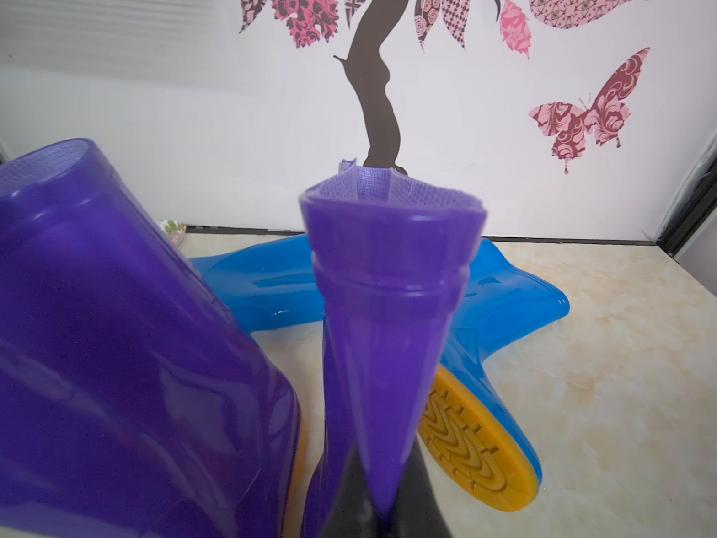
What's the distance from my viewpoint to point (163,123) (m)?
Approximately 0.483 meters
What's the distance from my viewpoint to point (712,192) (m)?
Approximately 0.520 meters
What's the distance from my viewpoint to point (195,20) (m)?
Approximately 0.404 meters
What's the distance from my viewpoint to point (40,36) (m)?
Approximately 0.418 meters
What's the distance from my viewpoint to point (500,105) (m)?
Approximately 0.459 meters
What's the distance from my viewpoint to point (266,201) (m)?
Approximately 0.559 meters
